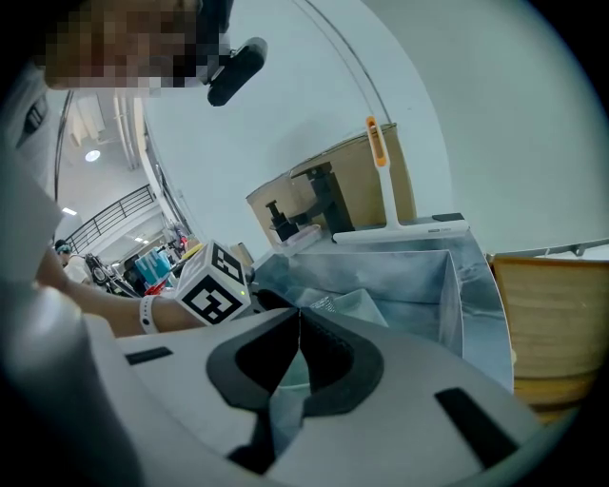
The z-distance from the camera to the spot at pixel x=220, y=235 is 112 centimeters.
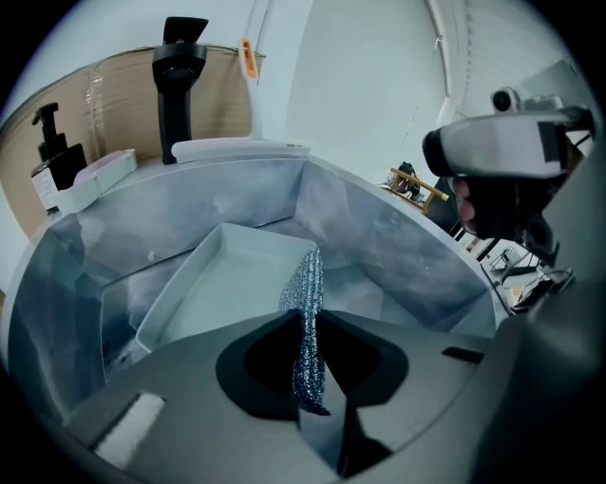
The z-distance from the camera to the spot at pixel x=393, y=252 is 18 centimeters.
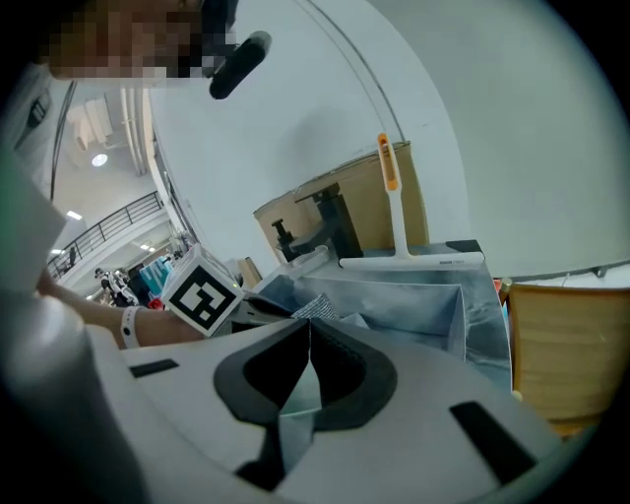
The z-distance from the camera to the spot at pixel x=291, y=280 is 40 centimeters.
